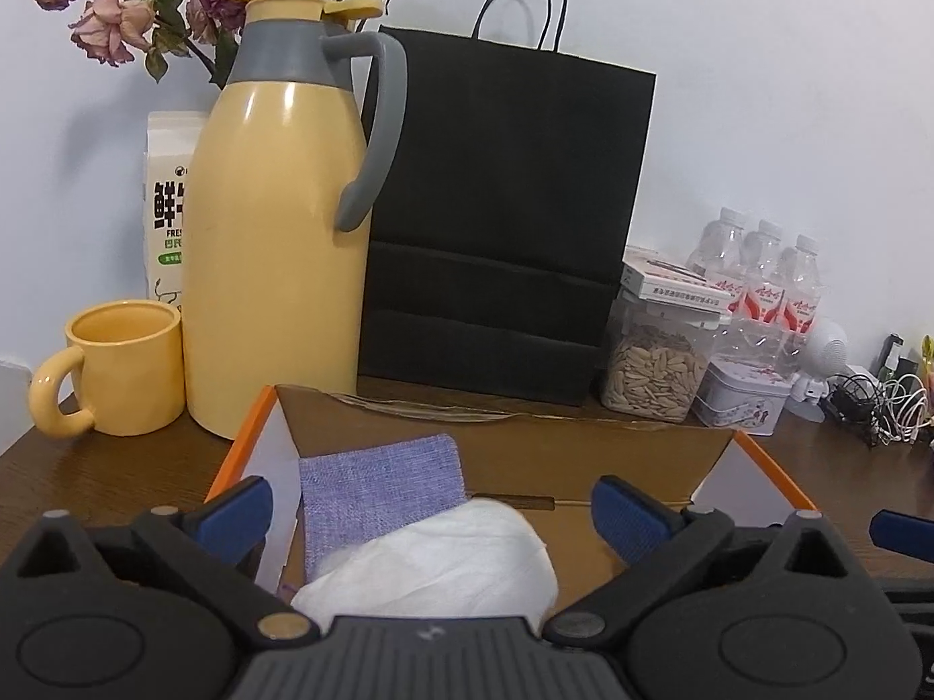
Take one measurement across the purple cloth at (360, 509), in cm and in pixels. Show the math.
Physical size ≈ 9.6 cm
Edge pixels: (304, 519), (464, 491)
Apparent size = √((464 - 304)² + (519 - 491)²) = 162 px
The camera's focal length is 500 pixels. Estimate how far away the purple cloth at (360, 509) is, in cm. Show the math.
Depth = focal length × physical size / apparent size = 500 × 9.6 / 162 = 29.6 cm
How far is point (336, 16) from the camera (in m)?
0.27
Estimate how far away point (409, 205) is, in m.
0.43
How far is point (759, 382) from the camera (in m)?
0.45
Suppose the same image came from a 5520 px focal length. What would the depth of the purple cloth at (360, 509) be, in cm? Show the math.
Depth = focal length × physical size / apparent size = 5520 × 9.6 / 162 = 327.1 cm
